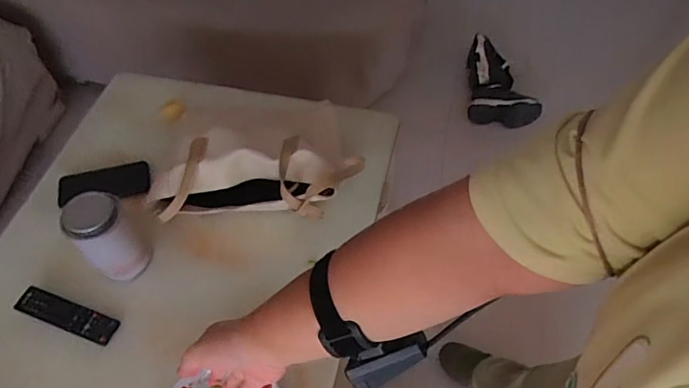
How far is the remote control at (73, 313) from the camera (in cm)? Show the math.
Opposite edges: (20, 296), (114, 334)
Physical size across the line of sight ~ 16.2 cm
Apparent size = sqrt((114 - 20)**2 + (334 - 296)**2) = 101 px
Focal length ~ 490 px
Depth = focal length * physical size / apparent size = 490 * 16.2 / 101 = 78.6 cm
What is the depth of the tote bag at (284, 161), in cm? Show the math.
Opposite edges: (181, 176), (361, 171)
Physical size across the line of sight ~ 31.2 cm
Apparent size = sqrt((361 - 181)**2 + (176 - 171)**2) = 180 px
Depth = focal length * physical size / apparent size = 490 * 31.2 / 180 = 84.9 cm
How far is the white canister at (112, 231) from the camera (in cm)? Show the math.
Opposite edges: (71, 199), (143, 272)
Physical size across the line of sight ~ 16.2 cm
Apparent size = sqrt((143 - 71)**2 + (272 - 199)**2) = 103 px
Depth = focal length * physical size / apparent size = 490 * 16.2 / 103 = 77.1 cm
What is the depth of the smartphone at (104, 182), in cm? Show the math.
Opposite edges: (57, 193), (151, 176)
Physical size across the line of sight ~ 17.9 cm
Apparent size = sqrt((151 - 57)**2 + (193 - 176)**2) = 96 px
Depth = focal length * physical size / apparent size = 490 * 17.9 / 96 = 91.4 cm
